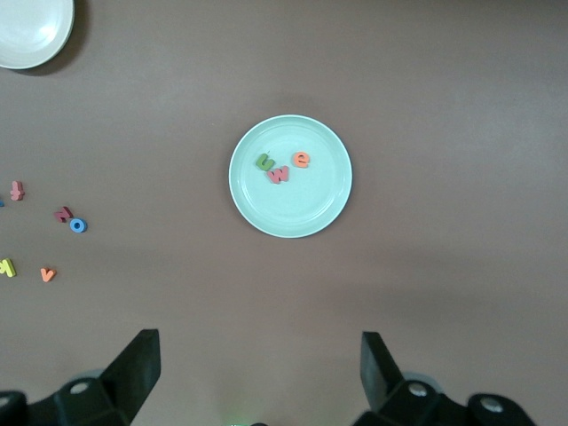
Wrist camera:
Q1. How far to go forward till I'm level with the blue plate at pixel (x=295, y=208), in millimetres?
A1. 426 mm

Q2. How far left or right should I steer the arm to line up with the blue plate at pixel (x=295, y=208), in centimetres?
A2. Right 3.0 cm

